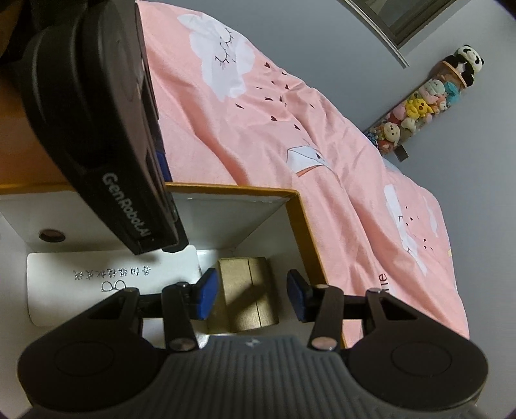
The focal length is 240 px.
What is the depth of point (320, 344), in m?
0.06
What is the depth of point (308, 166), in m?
0.32
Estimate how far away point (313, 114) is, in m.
0.43
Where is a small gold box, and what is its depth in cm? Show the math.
Position in the image: (244, 304)
Edge pixels: (239, 257), (243, 331)
Span in pixels = √((243 - 239)² + (331 - 257)²) = 74 px
Real span ≈ 5.7 cm
Distance from the camera = focal length × real span / span in pixels = 240 × 5.7 / 74 = 18.5 cm
